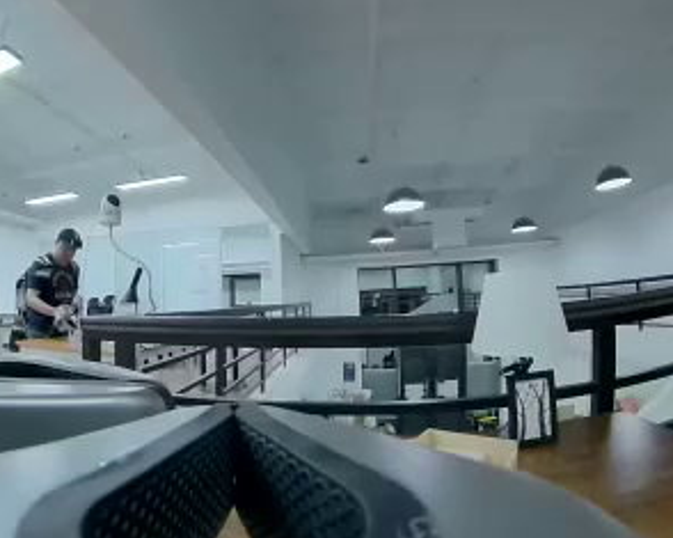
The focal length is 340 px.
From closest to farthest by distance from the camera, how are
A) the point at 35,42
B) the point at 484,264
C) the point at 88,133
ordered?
1. the point at 35,42
2. the point at 88,133
3. the point at 484,264

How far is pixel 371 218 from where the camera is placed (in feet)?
22.645

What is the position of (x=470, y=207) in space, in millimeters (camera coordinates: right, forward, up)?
(2737, 7067, 1203)

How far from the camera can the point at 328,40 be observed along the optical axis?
3.036 m

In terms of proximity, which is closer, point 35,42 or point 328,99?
point 35,42

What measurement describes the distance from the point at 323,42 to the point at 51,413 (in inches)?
148.00

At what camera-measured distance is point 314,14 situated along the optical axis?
2.693m

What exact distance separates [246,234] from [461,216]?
426.3 cm

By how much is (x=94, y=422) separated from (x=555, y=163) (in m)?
7.443

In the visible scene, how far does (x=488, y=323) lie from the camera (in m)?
0.747

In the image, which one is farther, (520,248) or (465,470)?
(520,248)

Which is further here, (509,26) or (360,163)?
(360,163)

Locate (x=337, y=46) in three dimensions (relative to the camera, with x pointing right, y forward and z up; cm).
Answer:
(11.2, 316.1, 222.7)

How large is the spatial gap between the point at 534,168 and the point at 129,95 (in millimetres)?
6870

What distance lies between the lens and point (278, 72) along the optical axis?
133.31 inches

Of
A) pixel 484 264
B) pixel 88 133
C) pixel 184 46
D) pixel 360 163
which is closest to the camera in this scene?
pixel 184 46

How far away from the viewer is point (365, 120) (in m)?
4.561

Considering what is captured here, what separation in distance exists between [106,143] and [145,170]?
0.815 m

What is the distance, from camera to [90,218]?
15.919ft

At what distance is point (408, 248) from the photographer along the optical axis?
7250mm

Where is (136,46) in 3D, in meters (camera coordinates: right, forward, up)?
(-0.855, 1.196, 1.020)

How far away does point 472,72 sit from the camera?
3.756 metres

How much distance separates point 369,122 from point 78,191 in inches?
190.85
